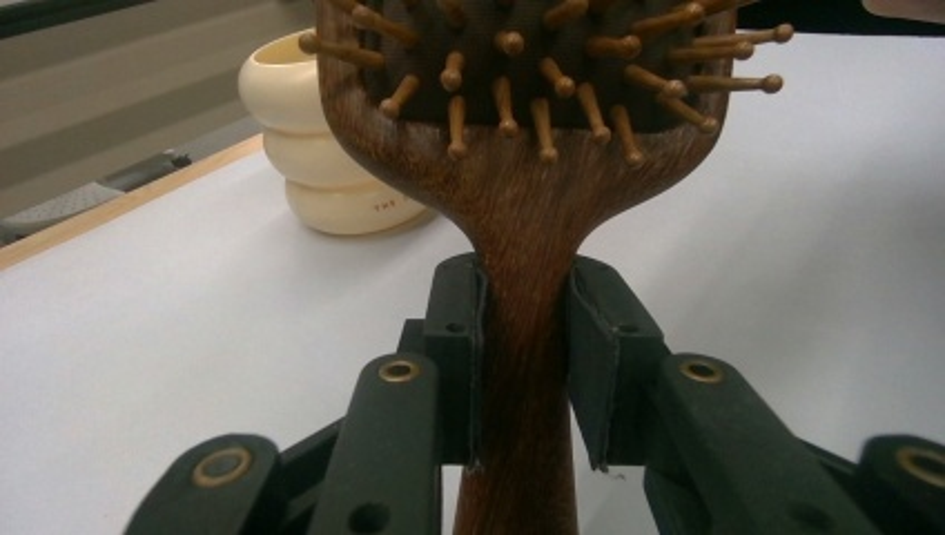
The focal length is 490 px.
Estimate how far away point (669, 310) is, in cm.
20.9
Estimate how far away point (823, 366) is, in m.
0.177
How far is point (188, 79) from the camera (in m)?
1.252
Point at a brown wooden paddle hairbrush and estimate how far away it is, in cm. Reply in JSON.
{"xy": [529, 110], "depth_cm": 7.5}
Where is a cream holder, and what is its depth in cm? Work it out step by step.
Position in the image: (342, 201)
Edge pixels: (250, 57), (373, 230)
Apparent size = √((373 - 250)² + (230 - 57)²) = 212 px
Real size ≈ 10.9 cm
Distance = focal length × real size / apparent size = 490 × 10.9 / 212 = 25.2 cm
